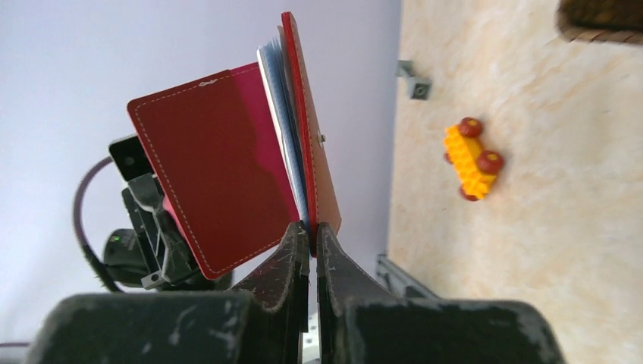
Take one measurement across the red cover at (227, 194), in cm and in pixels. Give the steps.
True size ≈ 10.6 cm
Endpoints: (191, 82), (248, 259)
Apparent size = √((248 − 191)² + (259 − 82)²) = 186 px
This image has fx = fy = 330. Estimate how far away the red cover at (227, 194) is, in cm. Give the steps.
Depth = focal length × true size ÷ apparent size = 330 × 10.6 ÷ 186 = 18.8 cm
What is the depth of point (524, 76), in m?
0.337
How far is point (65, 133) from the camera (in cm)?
72.3
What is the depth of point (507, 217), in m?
0.350
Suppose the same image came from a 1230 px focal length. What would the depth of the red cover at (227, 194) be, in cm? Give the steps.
Depth = focal length × true size ÷ apparent size = 1230 × 10.6 ÷ 186 = 70.1 cm
